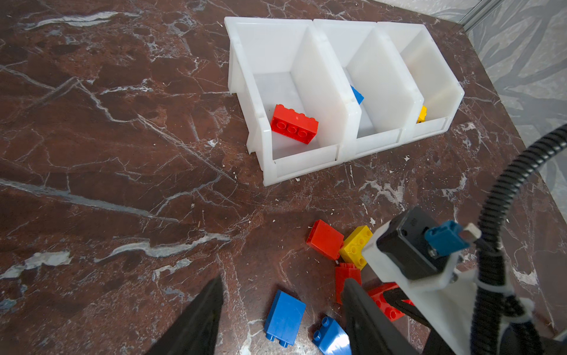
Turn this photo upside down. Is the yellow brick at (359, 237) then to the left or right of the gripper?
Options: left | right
left

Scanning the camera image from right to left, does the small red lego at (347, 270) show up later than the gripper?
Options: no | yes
no

